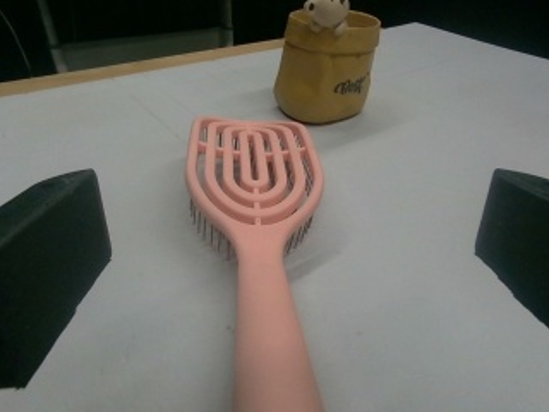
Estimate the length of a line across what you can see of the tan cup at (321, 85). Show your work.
Actual size ≈ 7.1 cm
Edges: (315, 122), (332, 31)
Size in pixels = √((332 − 315)² + (122 − 31)²) = 93 px
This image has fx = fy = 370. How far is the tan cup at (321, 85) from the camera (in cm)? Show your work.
Depth = focal length × actual size / size in pixels = 370 × 7.1 / 93 = 28.2 cm
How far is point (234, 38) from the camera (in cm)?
180.6
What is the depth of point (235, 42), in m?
1.816
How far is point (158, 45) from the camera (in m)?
1.697
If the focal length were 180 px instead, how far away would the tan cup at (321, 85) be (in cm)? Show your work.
Depth = focal length × actual size / size in pixels = 180 × 7.1 / 93 = 13.7 cm
